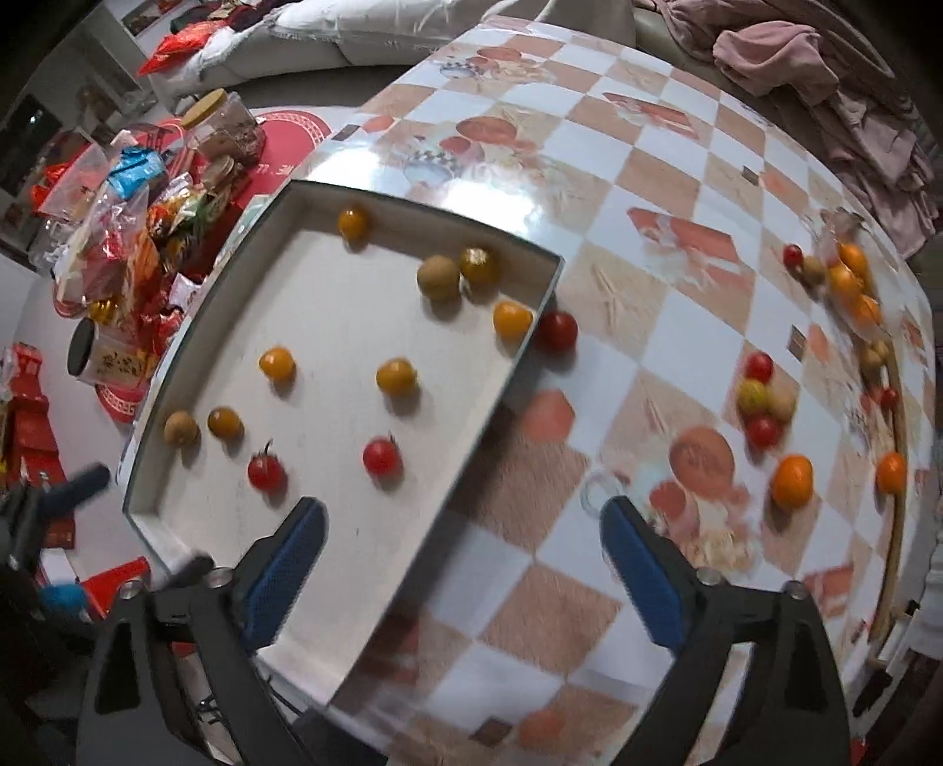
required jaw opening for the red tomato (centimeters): 2.3
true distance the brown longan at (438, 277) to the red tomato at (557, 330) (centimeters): 7.4
